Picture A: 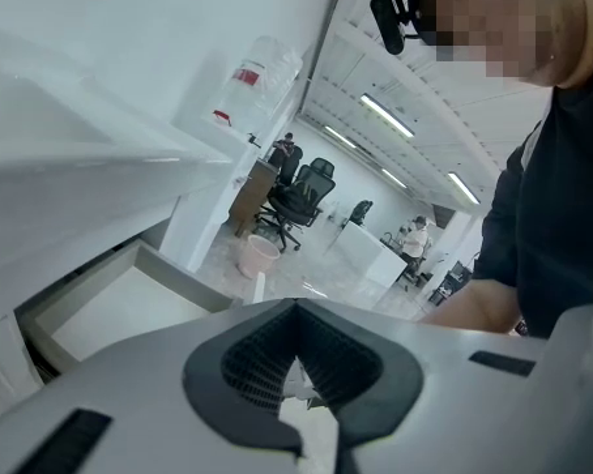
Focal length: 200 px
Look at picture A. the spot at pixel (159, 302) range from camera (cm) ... 31
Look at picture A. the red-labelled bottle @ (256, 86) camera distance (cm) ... 67
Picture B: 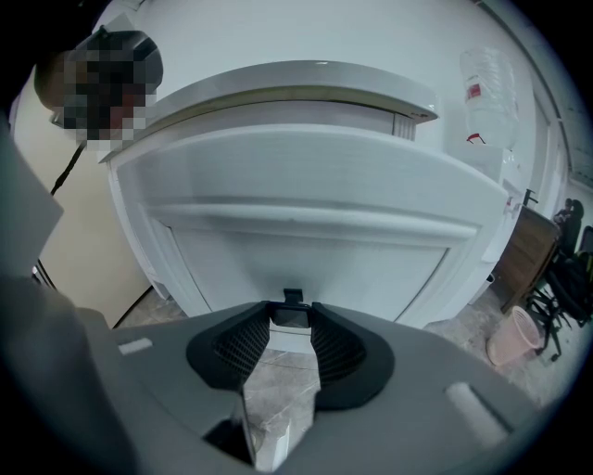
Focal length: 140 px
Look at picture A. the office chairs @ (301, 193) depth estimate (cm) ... 239
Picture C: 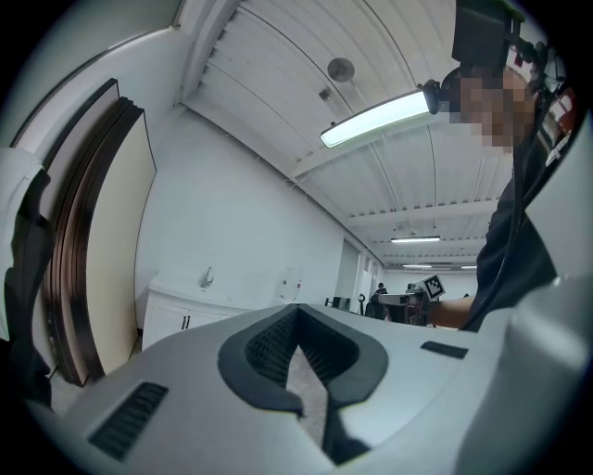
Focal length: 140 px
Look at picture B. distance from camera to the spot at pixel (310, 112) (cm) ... 18
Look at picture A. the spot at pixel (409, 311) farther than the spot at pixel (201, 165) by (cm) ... 302
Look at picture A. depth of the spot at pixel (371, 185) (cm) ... 537
